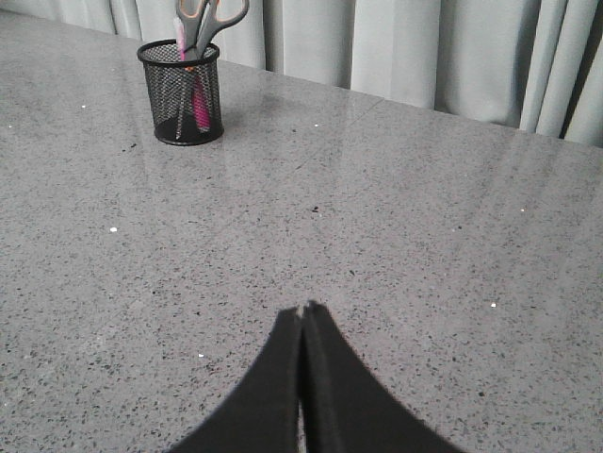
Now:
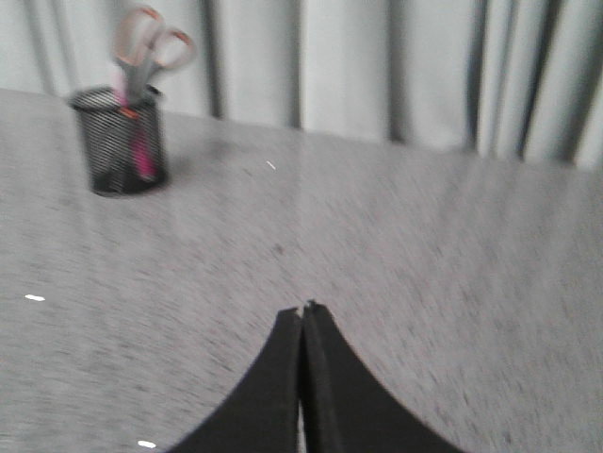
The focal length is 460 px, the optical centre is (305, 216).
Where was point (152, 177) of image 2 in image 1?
[207, 129]
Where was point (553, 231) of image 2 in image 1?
[572, 217]
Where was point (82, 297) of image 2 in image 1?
[147, 233]
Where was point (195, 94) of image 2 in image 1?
[250, 45]
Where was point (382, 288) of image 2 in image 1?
[402, 254]
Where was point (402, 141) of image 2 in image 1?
[446, 110]
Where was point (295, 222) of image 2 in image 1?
[332, 184]
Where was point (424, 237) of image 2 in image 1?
[448, 210]
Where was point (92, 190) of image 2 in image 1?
[155, 135]
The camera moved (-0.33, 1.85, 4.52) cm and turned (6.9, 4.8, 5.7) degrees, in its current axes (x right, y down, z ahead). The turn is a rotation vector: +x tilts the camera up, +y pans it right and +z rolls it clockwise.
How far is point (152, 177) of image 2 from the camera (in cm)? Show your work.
In image 1: (207, 129)
Lens distortion: small
Corrected for the turn = (207, 129) rotated by (-6.9, -4.8, -5.7) degrees = (162, 196)
Parallax in y = 196 - 177 = 19 px
Pixels from centre = 196 - 216 = -20 px
Depth = (focal length * move down - pixels from centre * move ahead) / parallax = (460 * 1.85 - (-20) * 4.52) / 19 = (851 - (-90.4)) / 19 = 941.4 / 19 = 49.5 cm
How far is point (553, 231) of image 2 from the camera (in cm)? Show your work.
In image 1: (572, 217)
Lens distortion: small
Corrected for the turn = (572, 217) rotated by (-6.9, -4.8, -5.7) degrees = (525, 248)
Parallax in x = 525 - 553 = -28 px
Pixels from centre = 525 - 305 = 220 px
Depth = (focal length * move right - pixels from centre * move ahead) / parallax = (460 * (-0.33) - 220 * 4.52) / (-28) = (-151.8 - 994.4) / (-28) = -1146.2 / (-28) = 40.9 cm
